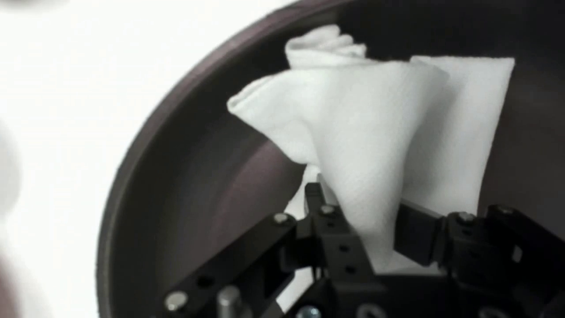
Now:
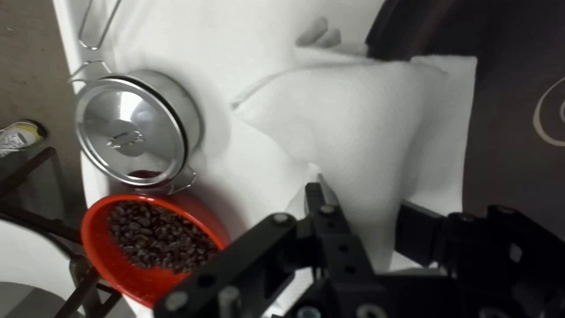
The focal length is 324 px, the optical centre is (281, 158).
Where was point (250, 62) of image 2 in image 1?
[61, 118]
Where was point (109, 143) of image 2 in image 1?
out of view
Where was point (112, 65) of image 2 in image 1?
out of view
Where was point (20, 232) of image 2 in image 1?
out of view
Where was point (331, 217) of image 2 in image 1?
on the gripper
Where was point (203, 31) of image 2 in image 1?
[14, 65]
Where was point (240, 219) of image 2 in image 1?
[13, 299]
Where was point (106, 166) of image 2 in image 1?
out of view
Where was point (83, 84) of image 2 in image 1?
out of view
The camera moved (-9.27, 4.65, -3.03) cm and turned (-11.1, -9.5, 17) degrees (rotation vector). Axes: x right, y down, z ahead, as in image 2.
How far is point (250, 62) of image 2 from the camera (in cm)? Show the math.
In image 1: (61, 118)
Lens distortion: small
Corrected for the turn = (61, 118) rotated by (11.1, 9.5, -17) degrees = (117, 115)
Disparity in x = 117 − 250 = -133 px
Pixels from centre = 117 − 281 = -164 px
Depth = (focal length × move right − pixels from centre × move ahead) / disparity = (324 × (-9.27) − (-164) × (-3.03)) / (-133) = (-3003.48 − 496.92) / (-133) = -3500.4 / (-133) = 26.3 cm
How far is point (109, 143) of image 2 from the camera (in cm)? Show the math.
In image 1: out of view, so can't triangulate
Depth by eye ≈ 28.0 cm
